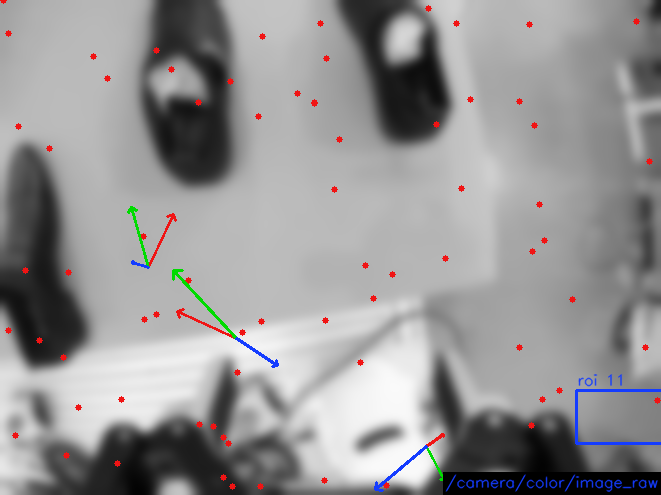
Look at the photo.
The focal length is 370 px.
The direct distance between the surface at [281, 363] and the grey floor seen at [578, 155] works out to 157 centimetres.
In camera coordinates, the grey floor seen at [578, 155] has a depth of 139 centimetres.
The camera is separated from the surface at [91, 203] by 38 centimetres.
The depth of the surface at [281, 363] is 57 centimetres.
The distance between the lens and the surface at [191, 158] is 30 centimetres.
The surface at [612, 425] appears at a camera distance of 169 centimetres.
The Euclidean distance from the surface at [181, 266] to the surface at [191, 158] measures 15 centimetres.
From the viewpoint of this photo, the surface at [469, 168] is 43 centimetres away.
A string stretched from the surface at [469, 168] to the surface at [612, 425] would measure 235 centimetres.
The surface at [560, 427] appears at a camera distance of 9 centimetres.
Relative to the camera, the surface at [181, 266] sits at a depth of 41 centimetres.
